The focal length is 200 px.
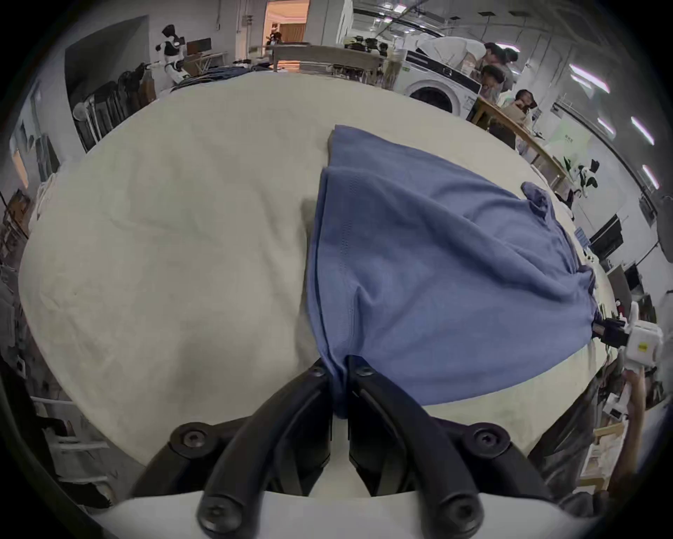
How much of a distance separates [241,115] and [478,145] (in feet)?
1.96

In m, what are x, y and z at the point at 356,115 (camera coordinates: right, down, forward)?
(0.034, -0.272, 0.282)

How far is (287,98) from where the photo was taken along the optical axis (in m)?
0.29

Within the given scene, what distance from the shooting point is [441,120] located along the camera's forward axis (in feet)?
1.48

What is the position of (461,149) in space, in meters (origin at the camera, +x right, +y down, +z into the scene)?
(0.266, -0.256, 0.320)

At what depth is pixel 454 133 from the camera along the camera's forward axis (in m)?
0.38

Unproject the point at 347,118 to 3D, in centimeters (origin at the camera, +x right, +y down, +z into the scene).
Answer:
(1.7, -25.1, 26.8)

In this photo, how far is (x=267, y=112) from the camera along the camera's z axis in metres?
0.24

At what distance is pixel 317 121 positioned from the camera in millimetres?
242

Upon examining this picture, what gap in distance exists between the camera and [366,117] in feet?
0.93

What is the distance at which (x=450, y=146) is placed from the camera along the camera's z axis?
0.31m

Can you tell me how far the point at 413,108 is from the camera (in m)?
0.44

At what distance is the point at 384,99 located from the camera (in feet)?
1.40
